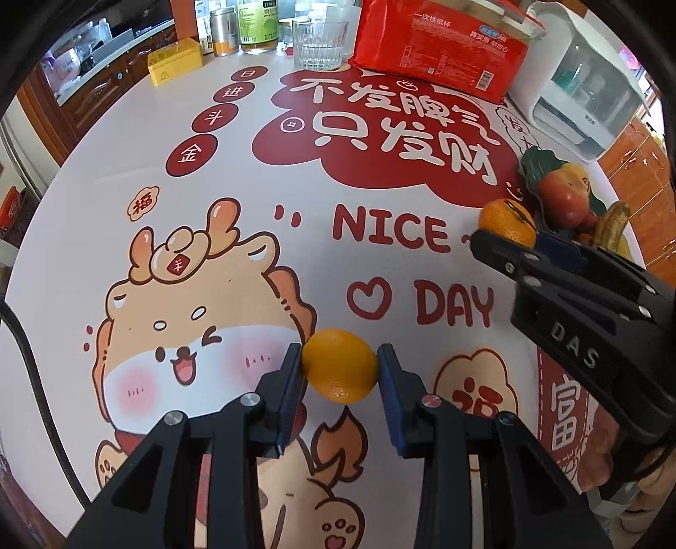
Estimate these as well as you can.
How far from the camera would you say pixel column 171, row 152 is, in millimeters?
Answer: 203mm
How far from the camera would you say pixel column 472, row 342 is, in millimeters?
Answer: 163mm
How far from the camera would you say pixel column 452, row 121 is, in millimeters?
Answer: 265mm
How far from the camera would you say pixel column 365, row 185 is, in millimeters?
Answer: 202mm
How far from the camera would you say pixel column 222, row 360 is, in millimeters?
Answer: 144mm
How far from the camera would you say pixel column 494, row 405 is, in millimeters?
Answer: 147mm
